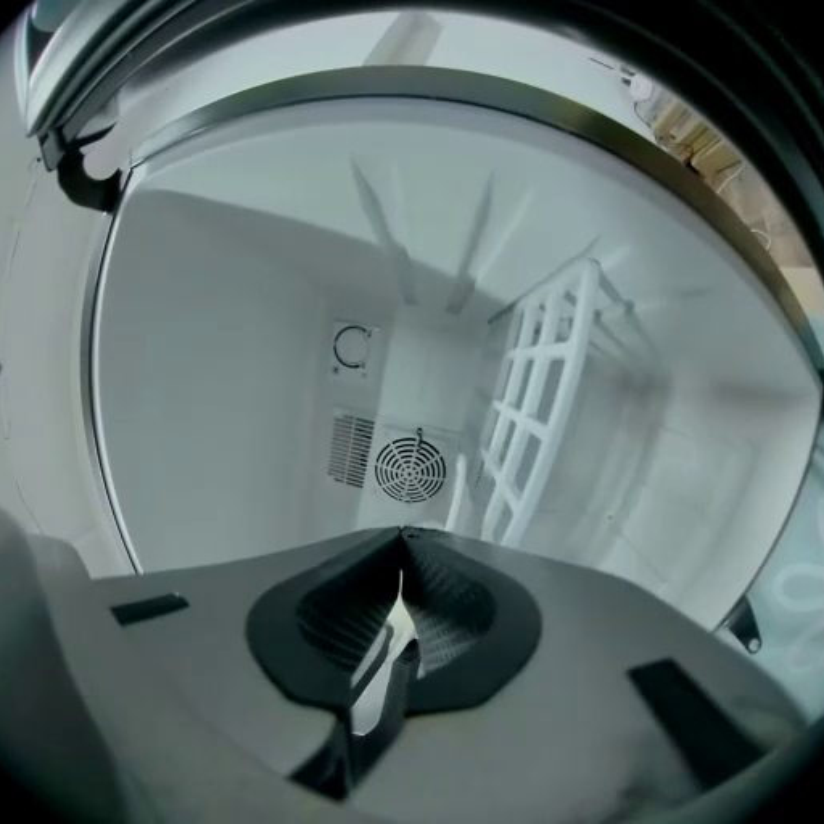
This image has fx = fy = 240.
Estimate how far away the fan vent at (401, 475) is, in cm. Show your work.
Real size ≈ 8.2 cm
Endpoints: (381, 489), (439, 450)
Size in pixels = √((439 - 381)² + (489 - 450)²) = 70 px
Depth = focal length × real size / size in pixels = 240 × 8.2 / 70 = 28.1 cm
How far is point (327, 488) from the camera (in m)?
0.29
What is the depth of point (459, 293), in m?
0.15
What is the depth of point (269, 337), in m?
0.17
